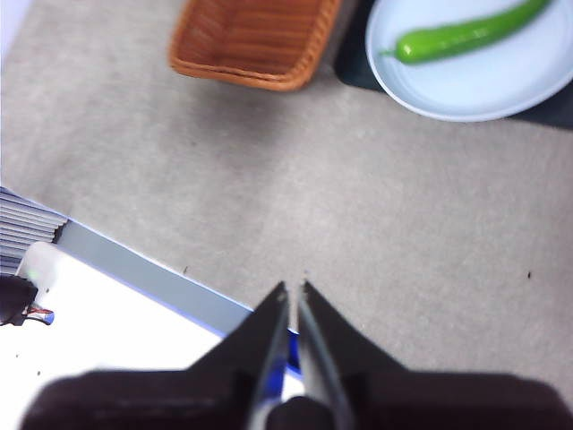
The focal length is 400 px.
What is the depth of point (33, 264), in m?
0.600
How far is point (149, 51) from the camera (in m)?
0.589
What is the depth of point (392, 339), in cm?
36.6
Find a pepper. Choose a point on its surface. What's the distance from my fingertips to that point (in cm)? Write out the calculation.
Where the fingertips would meet: at (296, 310), depth ≈ 12.3 cm
Pepper: at (469, 35), depth ≈ 36.9 cm
Forward = object depth - fingertip depth = 36.9 - 12.3 = 24.6 cm
Right of the fingertips ≈ 15.9 cm
Down from the fingertips ≈ -19.2 cm
Total distance = sqrt(forward^2 + right^2 + down^2) = sqrt(24.6^2 + 15.9^2 + (-19.2)^2) = 35.0 cm
